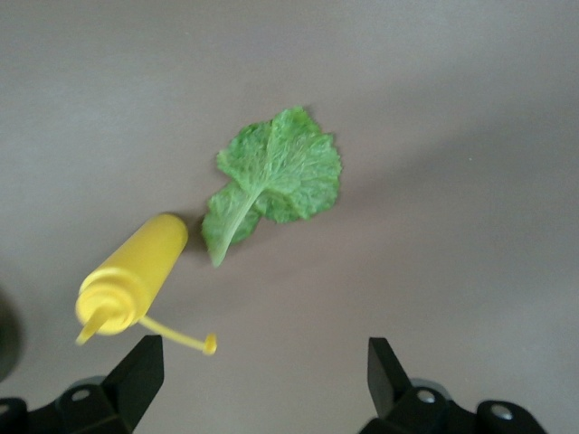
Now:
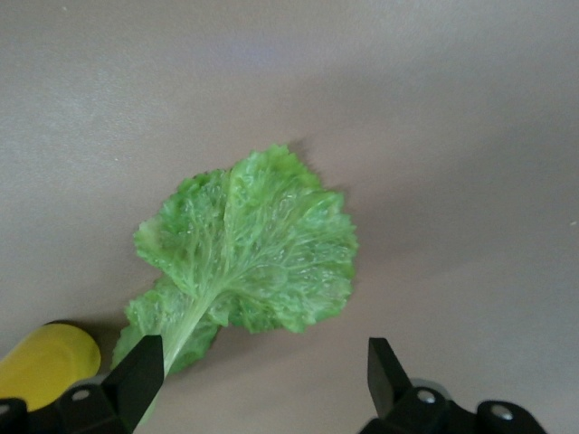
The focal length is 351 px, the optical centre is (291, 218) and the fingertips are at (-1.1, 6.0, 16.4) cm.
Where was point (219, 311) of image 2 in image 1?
[261, 203]
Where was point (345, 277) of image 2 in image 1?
[333, 187]
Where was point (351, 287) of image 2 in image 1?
[337, 193]
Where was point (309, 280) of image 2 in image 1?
[313, 187]
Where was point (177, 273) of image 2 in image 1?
[240, 178]
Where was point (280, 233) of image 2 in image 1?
[296, 158]
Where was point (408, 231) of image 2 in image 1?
[370, 161]
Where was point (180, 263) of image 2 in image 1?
[241, 173]
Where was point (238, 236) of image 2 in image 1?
[275, 156]
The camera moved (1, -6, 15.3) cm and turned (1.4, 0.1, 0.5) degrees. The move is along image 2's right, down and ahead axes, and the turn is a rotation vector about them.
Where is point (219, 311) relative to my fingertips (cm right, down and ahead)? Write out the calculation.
Same point in image 1: (261, 203)
Lens distortion: small
Without the rotation = (261, 203) rotated by (-1.4, -0.1, -0.5) degrees = (260, 212)
Parallax in y = 212 - 311 = -99 px
Pixels from centre = 212 - 218 = -6 px
Depth = (focal length * move down - pixels from centre * move ahead) / parallax = (351 * (-6) - (-6) * 15.3) / (-99) = (-2106 - (-91.8)) / (-99) = -2014.2 / (-99) = 20.3 cm
Right of the camera = (x - centre x) * depth / focal length = (219 - 291) * 20.3 / 351 = -4.2 cm
Down from the camera = (y - centre y) * depth / focal length = (311 - 218) * 20.3 / 351 = 5.4 cm
Offset = (right, down, depth) - fingertips = (-4.2, 5.4, 20.3) - (-1.1, 6.0, 16.4) = (-3.1, -0.6, 3.9) cm
Between the fingers? no
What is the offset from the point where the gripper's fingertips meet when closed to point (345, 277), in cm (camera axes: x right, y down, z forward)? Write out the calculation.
Same point in image 1: (333, 187)
Lens distortion: small
Without the rotation = (333, 187) rotated by (-1.4, -0.1, -0.5) degrees = (332, 195)
Parallax in y = 195 - 277 = -82 px
Pixels from centre = 195 - 218 = -23 px
Depth = (focal length * move down - pixels from centre * move ahead) / parallax = (351 * (-6) - (-23) * 15.3) / (-82) = (-2106 - (-351.9)) / (-82) = -1754.1 / (-82) = 21.4 cm
Right of the camera = (x - centre x) * depth / focal length = (345 - 291) * 21.4 / 351 = 3.3 cm
Down from the camera = (y - centre y) * depth / focal length = (277 - 218) * 21.4 / 351 = 3.6 cm
Offset = (right, down, depth) - fingertips = (3.3, 3.6, 21.4) - (-1.1, 6.0, 16.4) = (4.4, -2.4, 5.0) cm
Between the fingers? no
